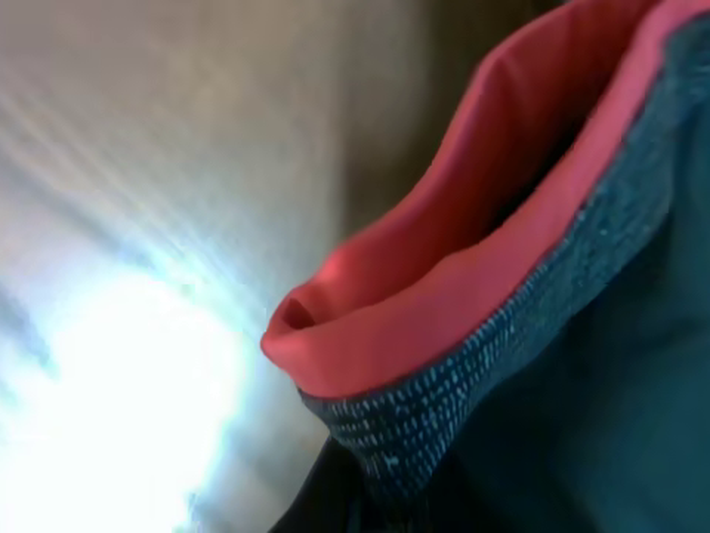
### I'd like the distance from the camera to pixel (x=274, y=376). A rough figure will do. Don't use digits.
twenty-one centimetres

### What is the depth value of pixel (x=83, y=339)? A rough figure will do. Don't use digits.
twenty centimetres

### What's the distance from my viewpoint to pixel (x=0, y=501)? A rough figure will do. Don't use digits.
twenty-one centimetres

### the depth at pixel (x=411, y=173)? A rough figure will do. Don't use digits.
twenty-one centimetres

### Need depth of pixel (x=164, y=360) from the camera. A rough figure will do. Don't use digits.
twenty-one centimetres

### I'm checking: pixel (x=169, y=42) further than 30 centimetres from the camera?
no

